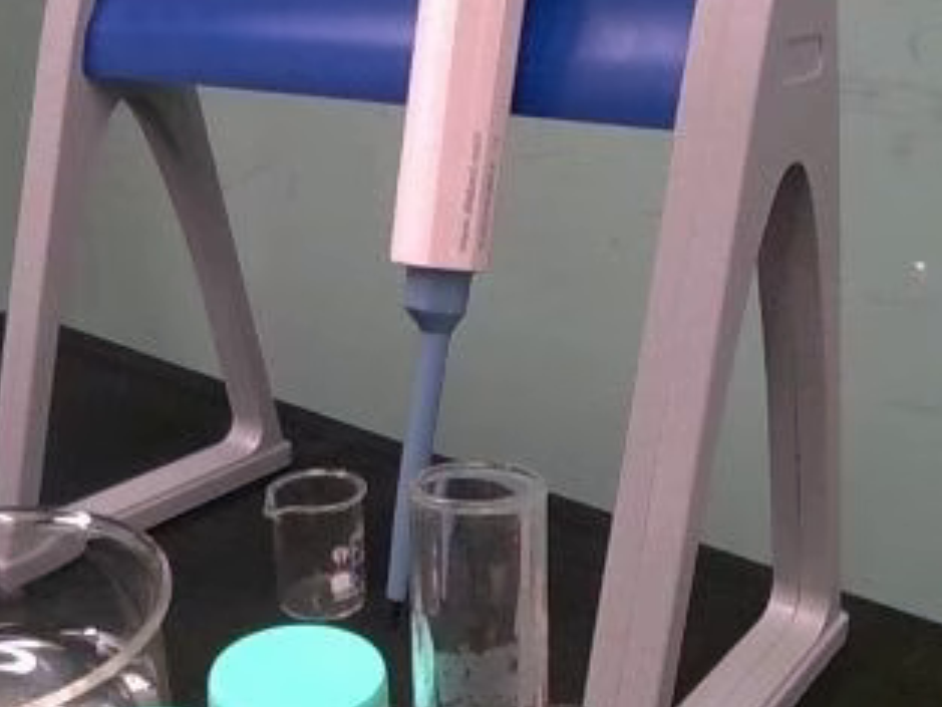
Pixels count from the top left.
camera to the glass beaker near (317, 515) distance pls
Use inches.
17.8
